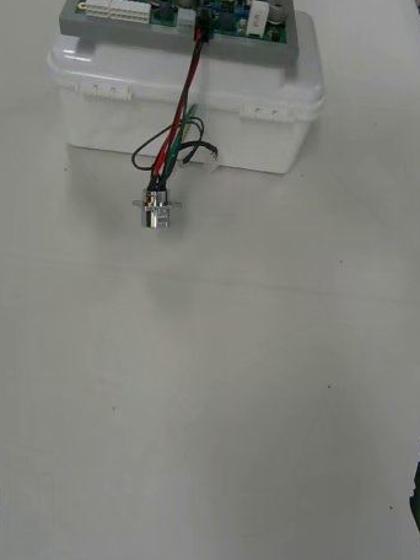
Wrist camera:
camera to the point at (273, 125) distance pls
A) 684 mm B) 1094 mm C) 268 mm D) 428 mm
D)
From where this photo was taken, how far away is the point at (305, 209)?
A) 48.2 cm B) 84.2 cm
A)
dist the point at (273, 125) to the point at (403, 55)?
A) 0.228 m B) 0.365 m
B)
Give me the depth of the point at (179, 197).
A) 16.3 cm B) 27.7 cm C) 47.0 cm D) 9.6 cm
C)
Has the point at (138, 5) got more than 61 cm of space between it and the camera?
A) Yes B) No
B)
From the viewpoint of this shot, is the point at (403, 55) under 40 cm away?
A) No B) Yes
A)
